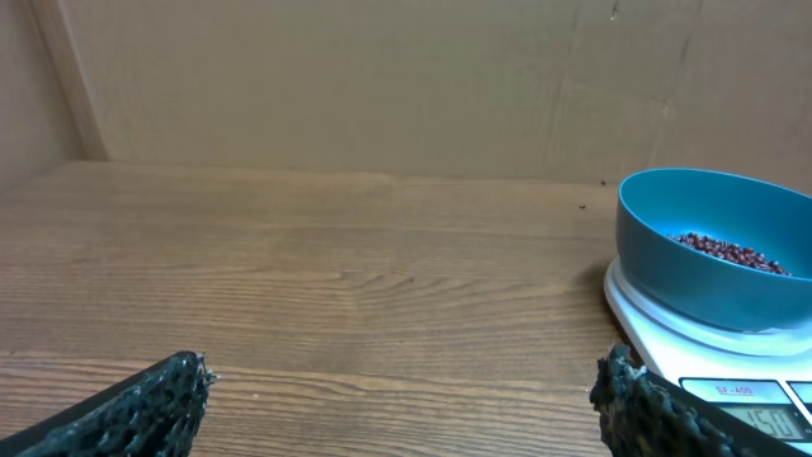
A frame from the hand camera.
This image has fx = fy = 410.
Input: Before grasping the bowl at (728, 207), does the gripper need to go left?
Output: no
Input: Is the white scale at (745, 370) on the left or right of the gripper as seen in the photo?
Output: right
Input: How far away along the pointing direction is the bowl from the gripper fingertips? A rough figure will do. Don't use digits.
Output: twenty-seven centimetres
